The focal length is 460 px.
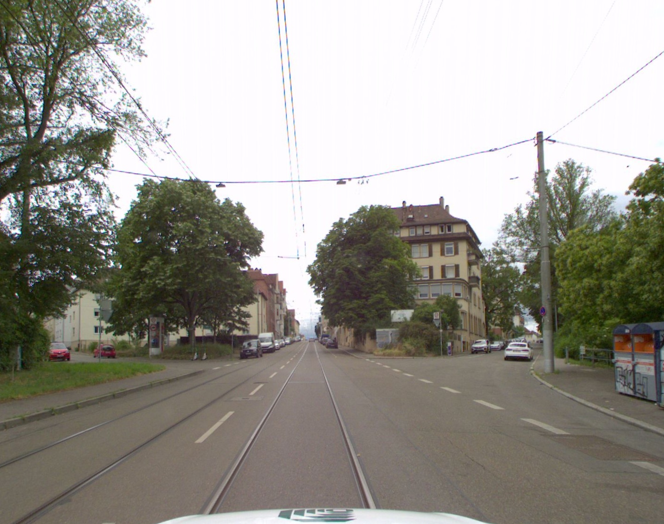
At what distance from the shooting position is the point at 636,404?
1079 cm

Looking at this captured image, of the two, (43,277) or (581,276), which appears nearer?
(43,277)

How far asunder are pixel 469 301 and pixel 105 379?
57.2m

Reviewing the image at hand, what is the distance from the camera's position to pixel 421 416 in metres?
8.96

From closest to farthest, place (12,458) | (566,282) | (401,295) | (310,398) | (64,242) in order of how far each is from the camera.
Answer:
1. (12,458)
2. (310,398)
3. (64,242)
4. (566,282)
5. (401,295)

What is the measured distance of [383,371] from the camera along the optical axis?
22122mm

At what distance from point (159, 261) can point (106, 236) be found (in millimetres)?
21678

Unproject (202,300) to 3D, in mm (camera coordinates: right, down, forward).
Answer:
(-13209, 3888, 45731)

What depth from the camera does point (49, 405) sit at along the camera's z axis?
387 inches

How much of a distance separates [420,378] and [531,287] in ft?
119

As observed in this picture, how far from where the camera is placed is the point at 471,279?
67.2 meters

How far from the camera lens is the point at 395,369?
74.9 feet

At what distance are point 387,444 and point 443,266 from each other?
62.9m

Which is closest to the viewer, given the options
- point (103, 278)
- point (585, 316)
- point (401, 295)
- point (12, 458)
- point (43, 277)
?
point (12, 458)

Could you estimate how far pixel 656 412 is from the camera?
31.3 ft

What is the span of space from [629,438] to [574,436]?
83 cm

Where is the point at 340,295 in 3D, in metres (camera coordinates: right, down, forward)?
(0.90, 3.95, 52.54)

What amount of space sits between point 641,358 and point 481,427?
6.22 m

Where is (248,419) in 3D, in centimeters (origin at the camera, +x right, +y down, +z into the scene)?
(-161, 298, 841)

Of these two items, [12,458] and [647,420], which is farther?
[647,420]

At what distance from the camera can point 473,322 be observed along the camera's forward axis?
226 feet

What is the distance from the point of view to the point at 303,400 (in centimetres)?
1102
